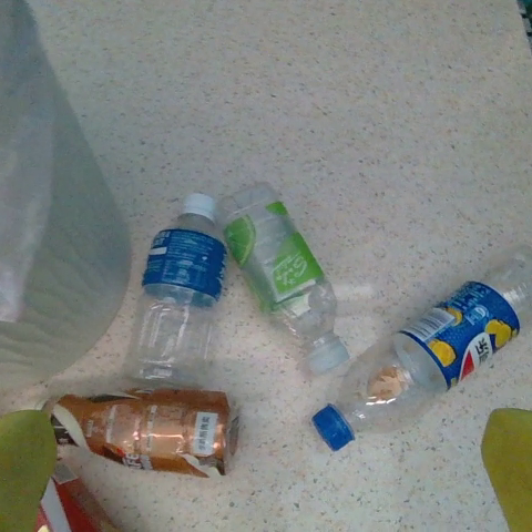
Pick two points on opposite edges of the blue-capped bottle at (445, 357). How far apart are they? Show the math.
True size ~ 5.3 cm
Edges: (419, 318), (461, 379)
Size in pixels = sqrt((461 - 419)**2 + (379 - 318)**2) = 74 px
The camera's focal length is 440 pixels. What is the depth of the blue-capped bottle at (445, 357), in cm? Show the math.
Distance = focal length * true size / size in pixels = 440 * 5.3 / 74 = 31.5 cm
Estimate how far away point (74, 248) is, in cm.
24.8
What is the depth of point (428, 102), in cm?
45.9
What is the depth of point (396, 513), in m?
0.333
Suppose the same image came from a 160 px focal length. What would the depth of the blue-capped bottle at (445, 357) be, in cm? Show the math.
Distance = focal length * true size / size in pixels = 160 * 5.3 / 74 = 11.5 cm
